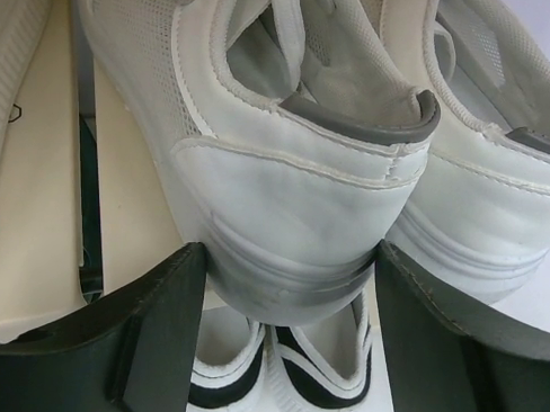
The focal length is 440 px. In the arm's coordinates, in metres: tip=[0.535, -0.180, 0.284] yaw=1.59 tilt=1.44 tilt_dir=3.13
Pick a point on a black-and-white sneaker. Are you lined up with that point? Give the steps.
Black-and-white sneaker: pixel (229, 366)
Where the gripper would land if lowered vertically: (289, 254)
Offset right in the picture ≈ -0.004 m
Offset up in the picture ≈ -0.008 m
Picture right, in the arm's axes = (cos(yaw), sin(yaw)) = (cos(1.59), sin(1.59)) = (-0.019, 1.000)
Picture up, in the arm's axes = (-sin(yaw), cos(yaw)) = (-1.000, -0.019)
Move = offset right · picture right + offset up · picture up = -0.004 · (-0.019, 1.000) + (-0.008) · (-1.000, -0.019) = (0.008, -0.004) m
Target = tip + move = (0.535, -0.180) + (0.008, -0.004) = (0.543, -0.184) m
Distance to move = √(0.008² + (-0.004)²) = 0.009 m
Lined up (within 0.02 m)? 0.009 < 0.02, so yes
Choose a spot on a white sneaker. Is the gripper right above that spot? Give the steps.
White sneaker: pixel (524, 154)
Where the gripper would land if lowered vertically: (289, 254)
Offset right in the picture ≈ 0.058 m
Offset up in the picture ≈ 0.015 m
Picture right, in the arm's axes = (cos(yaw), sin(yaw)) = (cos(1.59), sin(1.59)) = (-0.019, 1.000)
Picture up, in the arm's axes = (-sin(yaw), cos(yaw)) = (-1.000, -0.019)
Move = offset right · picture right + offset up · picture up = 0.058 · (-0.019, 1.000) + 0.015 · (-1.000, -0.019) = (-0.016, 0.058) m
Target = tip + move = (0.535, -0.180) + (-0.016, 0.058) = (0.519, -0.122) m
Distance to move = √((-0.016)² + 0.058²) = 0.060 m
Lined up (within 0.02 m)? 0.060 ≥ 0.02, so no
